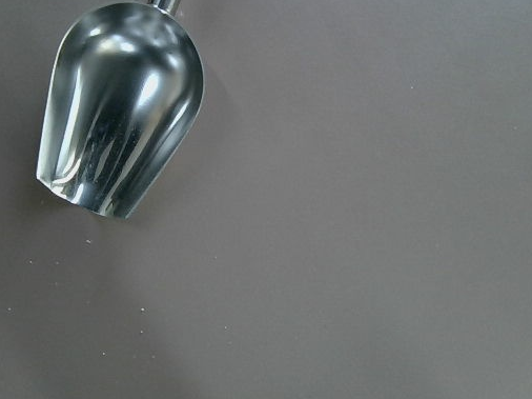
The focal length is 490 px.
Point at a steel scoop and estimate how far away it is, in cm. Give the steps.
Position in the image: (120, 119)
Edge pixels: (61, 43), (201, 65)
Size in the image = sqrt((201 - 61)^2 + (65 - 43)^2) = 142 px
Real size: about 8.9 cm
Distance from the camera = focal length * real size / size in the image = 490 * 8.9 / 142 = 30.7 cm
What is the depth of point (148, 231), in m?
0.35
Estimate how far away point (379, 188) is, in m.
0.35
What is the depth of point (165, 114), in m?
0.32
